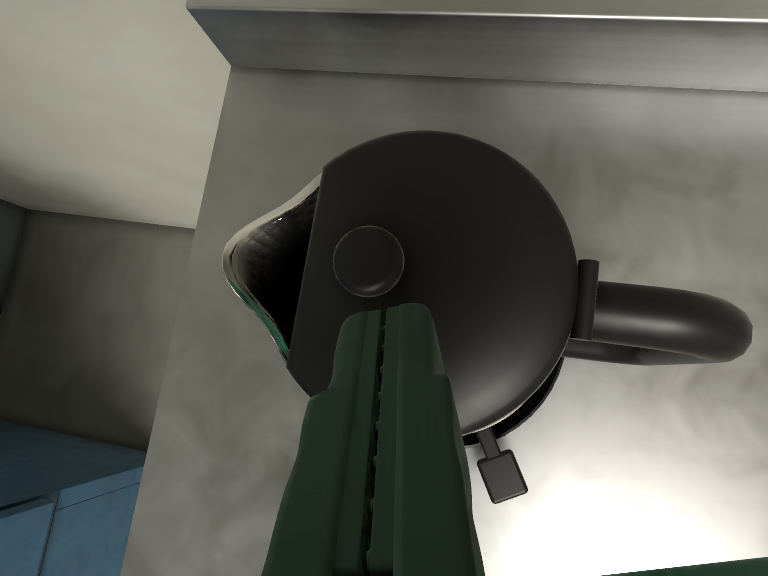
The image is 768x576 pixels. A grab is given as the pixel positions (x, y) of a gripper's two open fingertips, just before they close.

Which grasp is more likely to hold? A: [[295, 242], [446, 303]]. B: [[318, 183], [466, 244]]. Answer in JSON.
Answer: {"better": "A", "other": "slips"}

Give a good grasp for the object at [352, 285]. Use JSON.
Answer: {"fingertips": [[312, 297], [429, 238]]}

